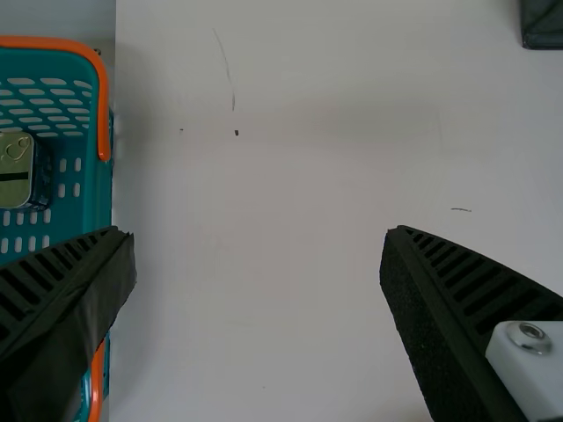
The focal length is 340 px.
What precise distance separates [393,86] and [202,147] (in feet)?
0.748

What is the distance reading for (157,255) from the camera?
34.0 centimetres

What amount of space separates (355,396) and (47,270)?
1.058ft

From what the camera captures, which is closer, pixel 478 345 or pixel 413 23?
pixel 478 345

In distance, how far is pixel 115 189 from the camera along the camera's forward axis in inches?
13.76

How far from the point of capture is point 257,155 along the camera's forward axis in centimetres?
36.7

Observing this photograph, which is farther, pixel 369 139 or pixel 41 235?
pixel 41 235

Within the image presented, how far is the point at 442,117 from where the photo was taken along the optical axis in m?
0.392

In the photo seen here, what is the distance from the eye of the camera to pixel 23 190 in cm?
42.5

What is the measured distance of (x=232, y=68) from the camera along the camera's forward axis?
0.384 m

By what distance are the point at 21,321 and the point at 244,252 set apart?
27.7 centimetres

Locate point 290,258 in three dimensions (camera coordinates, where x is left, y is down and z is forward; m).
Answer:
(-0.009, 0.053, 0.349)

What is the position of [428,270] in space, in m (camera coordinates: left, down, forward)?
(-0.038, 0.017, 0.089)

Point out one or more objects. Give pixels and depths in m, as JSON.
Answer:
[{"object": "slotted teal plastic basket", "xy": [97, 193], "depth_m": 0.289}]

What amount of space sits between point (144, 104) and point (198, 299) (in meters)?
0.214

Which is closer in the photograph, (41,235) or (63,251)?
(63,251)

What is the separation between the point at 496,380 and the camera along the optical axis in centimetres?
6.2

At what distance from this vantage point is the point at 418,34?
1.347ft
